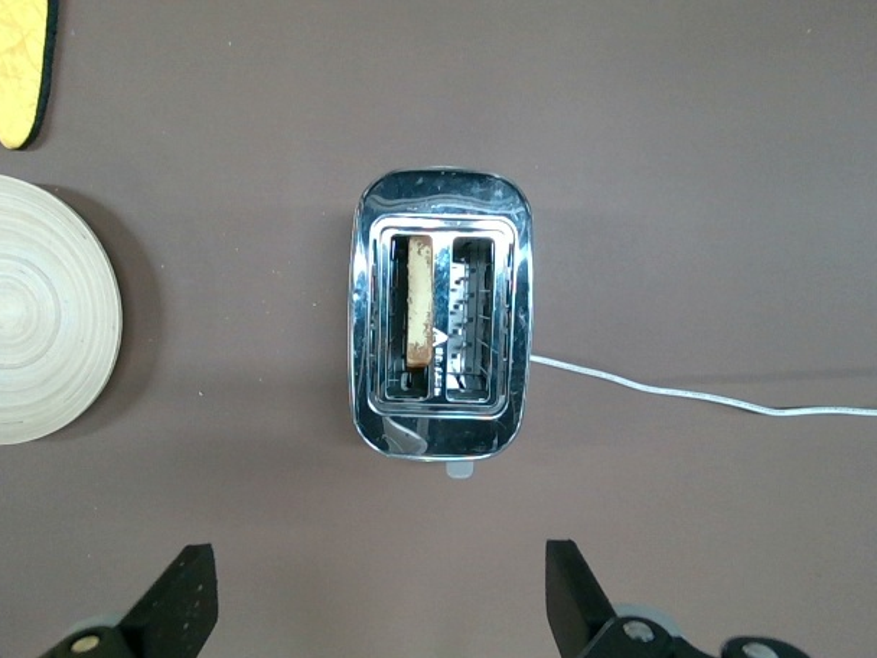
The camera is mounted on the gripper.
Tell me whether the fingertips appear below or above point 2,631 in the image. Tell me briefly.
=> In the image, the fingertips are above point 2,631.
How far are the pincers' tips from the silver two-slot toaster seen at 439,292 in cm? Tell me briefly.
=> Distance is 32.7 cm.
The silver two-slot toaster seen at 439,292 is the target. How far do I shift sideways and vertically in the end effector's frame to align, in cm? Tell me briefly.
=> It's 3.1 cm right and 7.1 cm up.
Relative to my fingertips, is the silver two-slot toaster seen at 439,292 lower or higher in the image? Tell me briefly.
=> In the image, the silver two-slot toaster seen at 439,292 appears higher than the fingertips.
